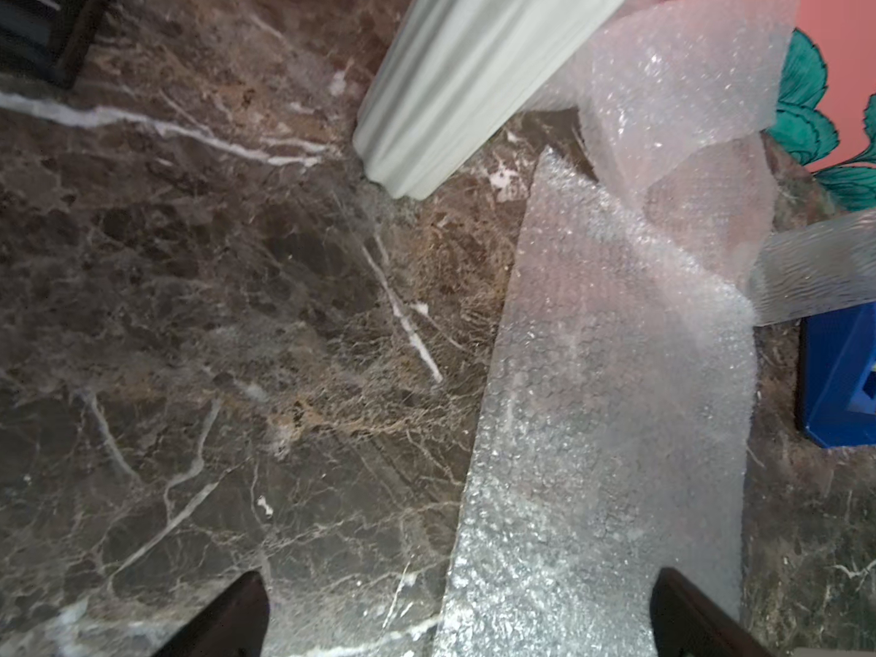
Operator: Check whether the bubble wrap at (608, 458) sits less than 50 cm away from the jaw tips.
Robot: Yep.
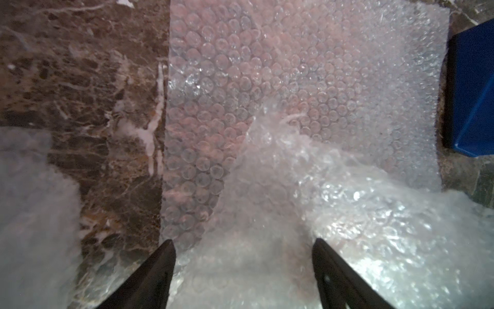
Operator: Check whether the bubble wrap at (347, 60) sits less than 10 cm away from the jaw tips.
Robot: Nope.
